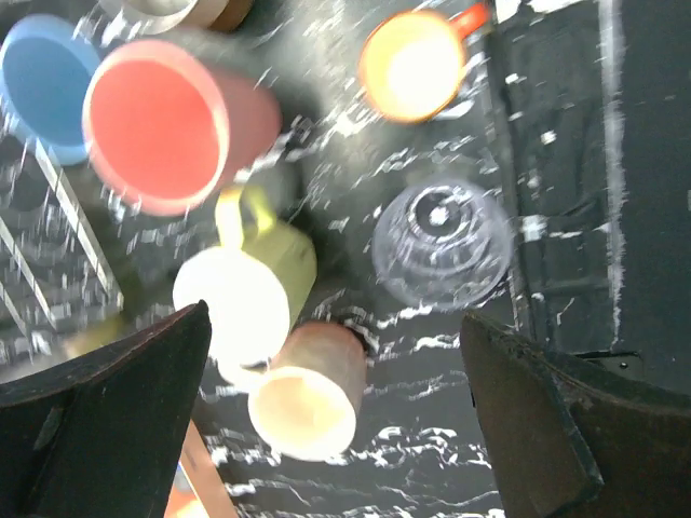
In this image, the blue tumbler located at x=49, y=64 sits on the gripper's left.
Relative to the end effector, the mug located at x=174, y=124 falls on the left.
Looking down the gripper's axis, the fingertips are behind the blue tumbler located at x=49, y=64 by 7.8 in.
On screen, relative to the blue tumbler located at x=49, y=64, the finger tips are lower.
